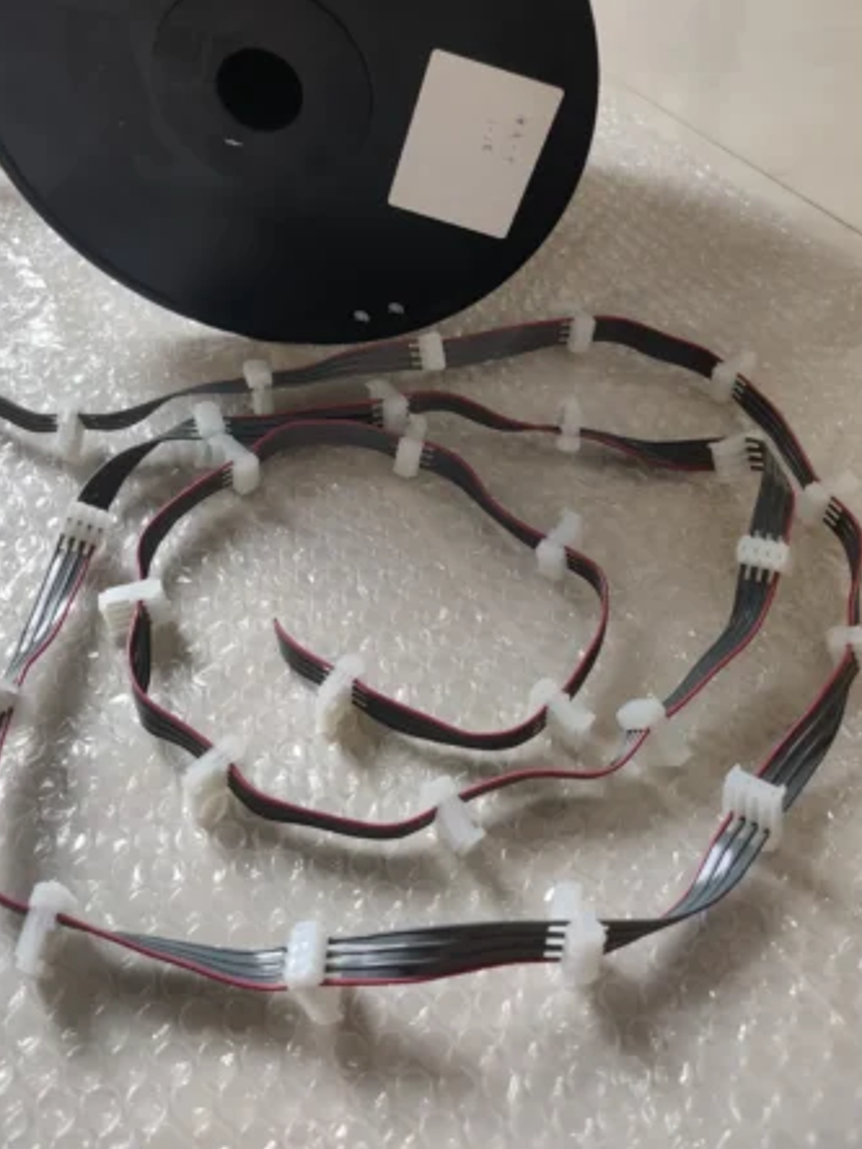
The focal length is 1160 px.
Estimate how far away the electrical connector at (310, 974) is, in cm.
30.4
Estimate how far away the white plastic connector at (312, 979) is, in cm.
30.4
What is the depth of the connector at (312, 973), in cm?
30.4
